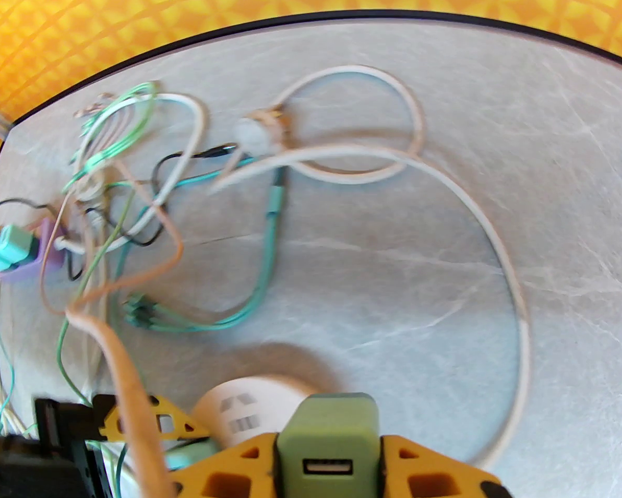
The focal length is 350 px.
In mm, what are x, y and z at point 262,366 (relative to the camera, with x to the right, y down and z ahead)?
(-32, 76, 219)

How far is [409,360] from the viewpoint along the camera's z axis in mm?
200

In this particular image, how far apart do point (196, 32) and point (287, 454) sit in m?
0.443

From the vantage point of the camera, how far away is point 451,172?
0.742 feet

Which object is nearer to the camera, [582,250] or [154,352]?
[582,250]

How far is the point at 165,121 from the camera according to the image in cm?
30.7

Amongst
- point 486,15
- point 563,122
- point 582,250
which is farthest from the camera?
point 486,15

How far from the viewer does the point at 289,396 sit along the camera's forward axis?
190 millimetres

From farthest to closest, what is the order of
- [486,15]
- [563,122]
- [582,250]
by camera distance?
[486,15]
[563,122]
[582,250]

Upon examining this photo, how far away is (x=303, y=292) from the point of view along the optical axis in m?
0.227

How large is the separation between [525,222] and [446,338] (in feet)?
0.318

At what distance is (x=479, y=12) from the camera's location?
0.267 m

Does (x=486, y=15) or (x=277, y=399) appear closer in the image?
(x=277, y=399)

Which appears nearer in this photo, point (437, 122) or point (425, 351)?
point (425, 351)

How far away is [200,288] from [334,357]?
0.108 m

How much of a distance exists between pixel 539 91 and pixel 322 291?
25.1cm

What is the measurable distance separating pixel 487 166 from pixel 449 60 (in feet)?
0.367

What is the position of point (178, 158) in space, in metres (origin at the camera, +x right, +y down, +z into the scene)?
(-0.117, -0.080, 0.287)

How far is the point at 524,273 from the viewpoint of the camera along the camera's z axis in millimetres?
196

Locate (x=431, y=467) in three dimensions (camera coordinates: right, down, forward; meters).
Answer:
(0.028, 0.050, 0.065)

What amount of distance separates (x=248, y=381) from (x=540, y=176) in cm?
24.5

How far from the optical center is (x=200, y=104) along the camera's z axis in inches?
11.85

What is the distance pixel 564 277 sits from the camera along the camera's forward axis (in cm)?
18.8
